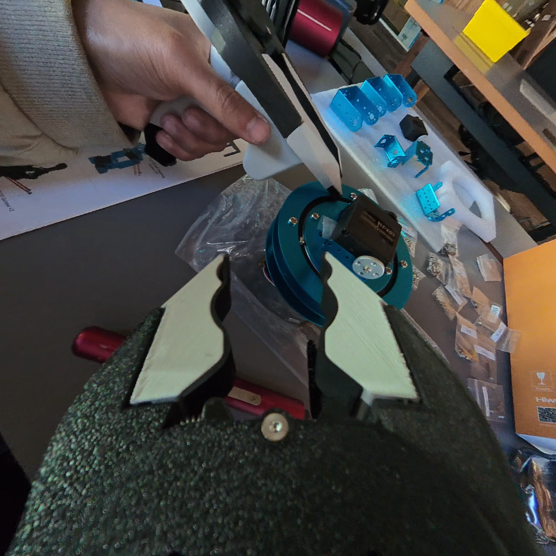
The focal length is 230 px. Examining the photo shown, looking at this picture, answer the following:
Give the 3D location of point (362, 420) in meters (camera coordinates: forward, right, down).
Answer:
(0.067, 0.024, 0.040)

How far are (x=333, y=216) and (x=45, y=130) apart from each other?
0.697 ft

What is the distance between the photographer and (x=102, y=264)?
0.179 metres

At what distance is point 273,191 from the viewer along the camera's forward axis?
0.877 feet

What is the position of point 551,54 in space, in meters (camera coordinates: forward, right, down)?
(1.290, 1.511, -1.237)

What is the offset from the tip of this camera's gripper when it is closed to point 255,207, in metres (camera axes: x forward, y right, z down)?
(0.098, -0.023, -0.060)

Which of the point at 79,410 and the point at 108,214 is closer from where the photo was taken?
the point at 79,410

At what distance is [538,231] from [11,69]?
174.4cm

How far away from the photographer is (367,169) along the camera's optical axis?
352 millimetres

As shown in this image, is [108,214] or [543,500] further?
[543,500]

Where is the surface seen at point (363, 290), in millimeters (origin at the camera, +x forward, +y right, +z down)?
(100, 37, 5)

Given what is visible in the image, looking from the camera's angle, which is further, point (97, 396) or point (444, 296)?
point (444, 296)

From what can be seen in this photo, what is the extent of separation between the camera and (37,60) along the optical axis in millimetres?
130

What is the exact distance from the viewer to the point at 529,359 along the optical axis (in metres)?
0.292

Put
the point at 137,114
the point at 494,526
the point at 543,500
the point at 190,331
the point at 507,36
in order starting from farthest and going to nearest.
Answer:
1. the point at 507,36
2. the point at 543,500
3. the point at 137,114
4. the point at 190,331
5. the point at 494,526

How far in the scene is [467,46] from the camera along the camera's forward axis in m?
0.898

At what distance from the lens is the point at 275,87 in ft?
0.429

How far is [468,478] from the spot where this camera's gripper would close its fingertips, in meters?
0.125

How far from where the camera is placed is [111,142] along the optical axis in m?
0.178

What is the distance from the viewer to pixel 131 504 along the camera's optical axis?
0.041 m

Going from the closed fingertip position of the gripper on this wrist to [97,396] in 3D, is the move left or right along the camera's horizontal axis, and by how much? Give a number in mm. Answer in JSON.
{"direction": "left", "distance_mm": 47}

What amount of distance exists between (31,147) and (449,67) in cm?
133.4

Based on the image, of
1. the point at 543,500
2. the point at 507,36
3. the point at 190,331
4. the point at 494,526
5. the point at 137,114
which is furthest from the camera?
the point at 507,36

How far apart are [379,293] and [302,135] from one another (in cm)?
12.2

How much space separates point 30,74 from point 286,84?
14.8 cm

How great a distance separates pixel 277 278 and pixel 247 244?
2.92 inches

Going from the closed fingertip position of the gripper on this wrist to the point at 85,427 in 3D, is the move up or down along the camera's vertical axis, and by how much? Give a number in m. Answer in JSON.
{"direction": "down", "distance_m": 0.050}
